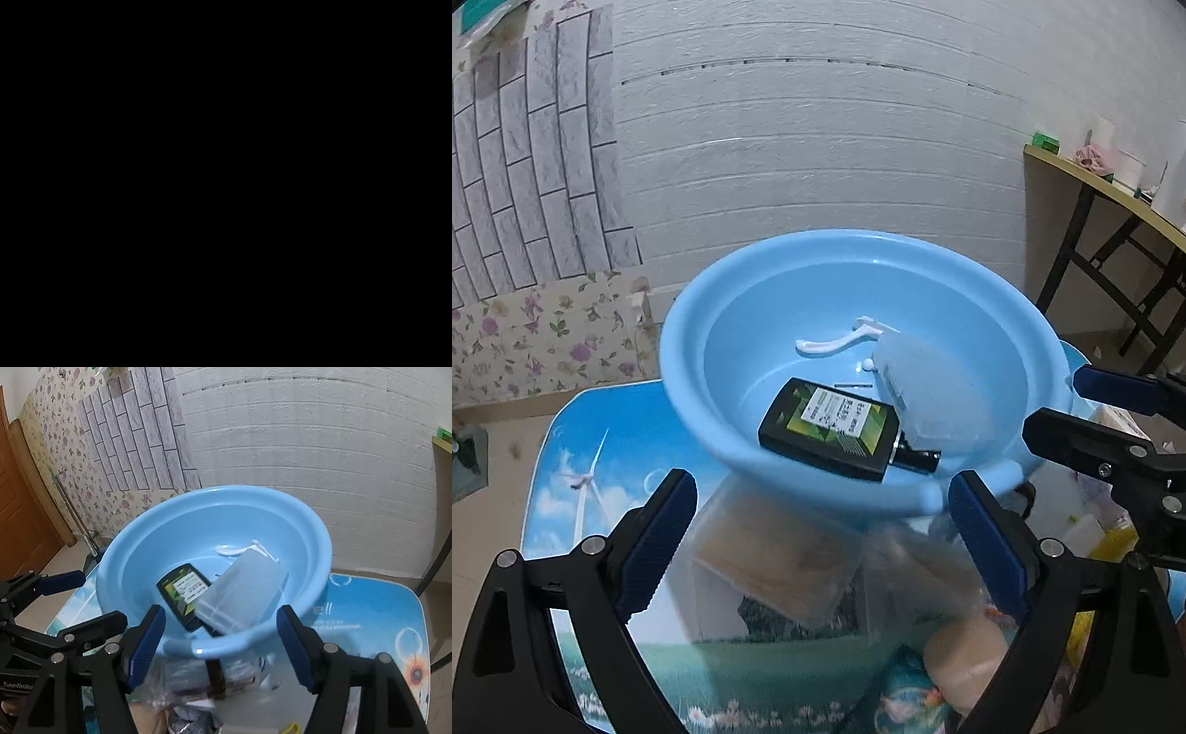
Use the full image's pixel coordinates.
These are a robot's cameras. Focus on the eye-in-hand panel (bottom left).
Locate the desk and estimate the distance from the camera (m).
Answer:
(372, 612), 0.201 m

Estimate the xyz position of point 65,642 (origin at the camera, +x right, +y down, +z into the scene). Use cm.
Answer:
(-9.3, 5.3, 8.1)

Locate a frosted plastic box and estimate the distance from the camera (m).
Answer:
[243,592], 0.213 m

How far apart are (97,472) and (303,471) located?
1076 millimetres

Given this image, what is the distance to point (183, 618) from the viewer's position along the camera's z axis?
0.22m

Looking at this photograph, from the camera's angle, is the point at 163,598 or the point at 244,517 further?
the point at 244,517

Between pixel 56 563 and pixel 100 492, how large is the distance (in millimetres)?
1051

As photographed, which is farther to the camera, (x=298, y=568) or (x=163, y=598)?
(x=163, y=598)

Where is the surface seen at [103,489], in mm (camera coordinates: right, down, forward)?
(-731, -376, 1021)

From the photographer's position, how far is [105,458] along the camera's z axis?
85.5 centimetres

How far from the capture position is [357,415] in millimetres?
411

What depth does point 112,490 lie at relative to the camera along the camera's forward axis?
100.4 cm

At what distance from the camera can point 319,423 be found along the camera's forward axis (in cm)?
48.5

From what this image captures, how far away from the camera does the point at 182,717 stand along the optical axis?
0.417 ft

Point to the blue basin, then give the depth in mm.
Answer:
(317, 543), 182 mm

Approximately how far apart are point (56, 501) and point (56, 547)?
528mm

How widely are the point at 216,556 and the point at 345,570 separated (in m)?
0.77

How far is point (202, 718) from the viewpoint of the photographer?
12.7cm

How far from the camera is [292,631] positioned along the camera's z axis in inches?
3.40

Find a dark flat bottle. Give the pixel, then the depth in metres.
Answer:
[184,592], 0.245 metres

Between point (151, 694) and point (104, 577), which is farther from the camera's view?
point (104, 577)
